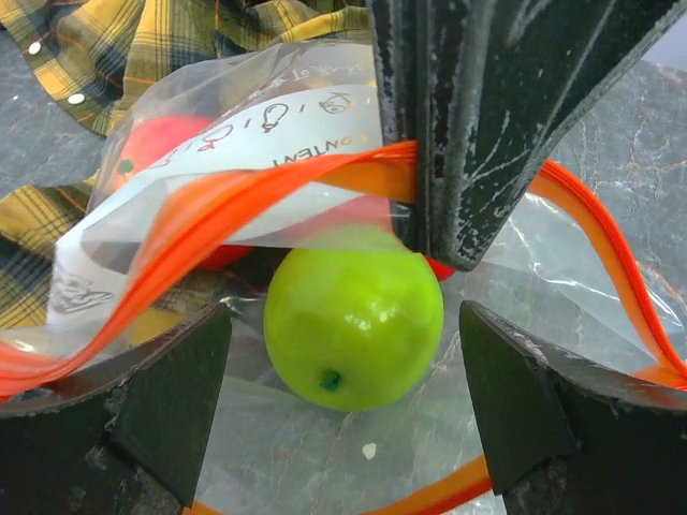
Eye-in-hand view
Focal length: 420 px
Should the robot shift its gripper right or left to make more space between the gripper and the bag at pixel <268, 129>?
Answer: right
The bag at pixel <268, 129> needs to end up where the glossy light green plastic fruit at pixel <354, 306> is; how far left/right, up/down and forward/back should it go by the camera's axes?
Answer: right by 0.022 m / down by 0.050 m / forward by 0.047 m
